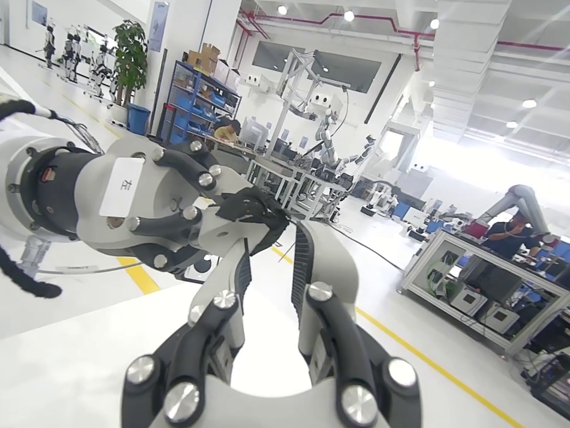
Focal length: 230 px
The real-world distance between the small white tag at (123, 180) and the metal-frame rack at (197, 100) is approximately 18.2 ft.
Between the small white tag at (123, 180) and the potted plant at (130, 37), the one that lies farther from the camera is the potted plant.
